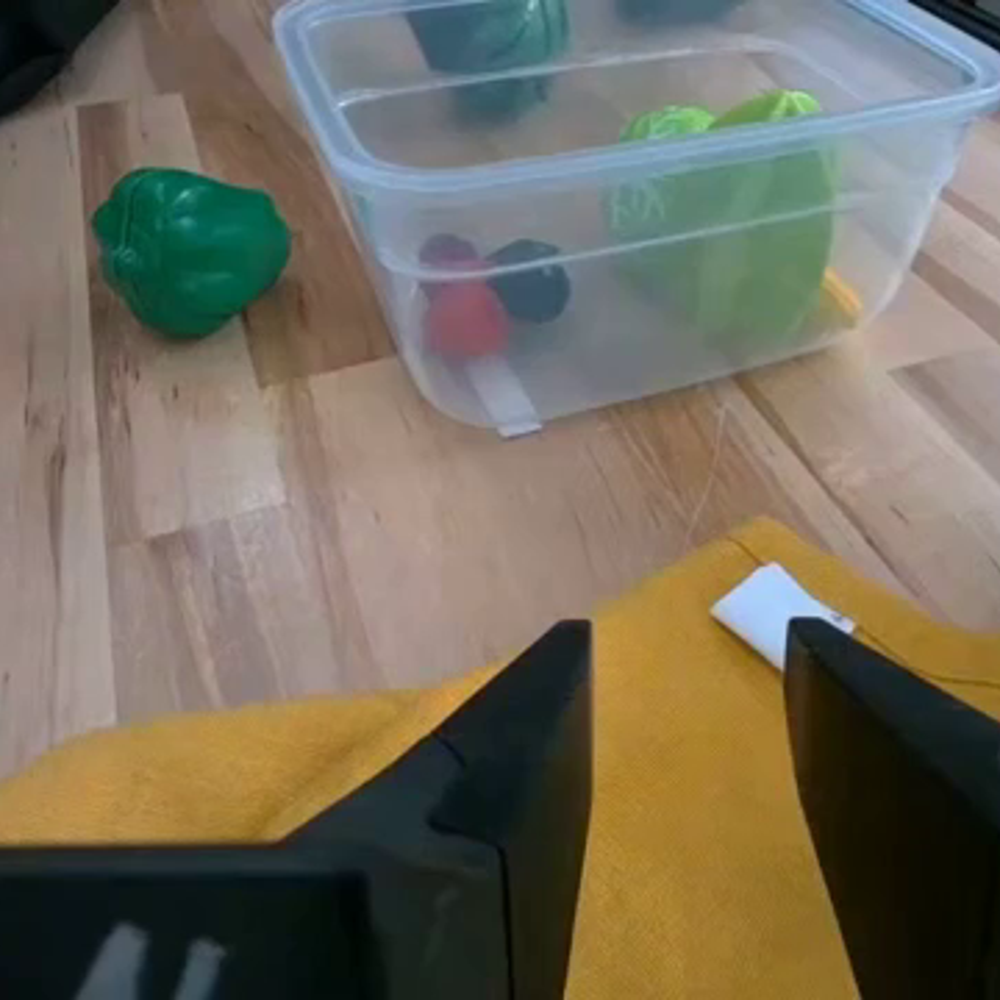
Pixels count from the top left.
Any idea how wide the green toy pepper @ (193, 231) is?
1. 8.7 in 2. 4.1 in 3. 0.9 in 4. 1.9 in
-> 4
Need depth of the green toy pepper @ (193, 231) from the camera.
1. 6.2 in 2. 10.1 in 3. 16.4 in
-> 2
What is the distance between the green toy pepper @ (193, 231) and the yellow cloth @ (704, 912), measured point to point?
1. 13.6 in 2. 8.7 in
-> 2
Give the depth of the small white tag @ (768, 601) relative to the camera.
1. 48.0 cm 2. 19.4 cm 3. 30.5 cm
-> 2
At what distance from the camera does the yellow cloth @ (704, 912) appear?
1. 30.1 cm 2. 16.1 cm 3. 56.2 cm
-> 2
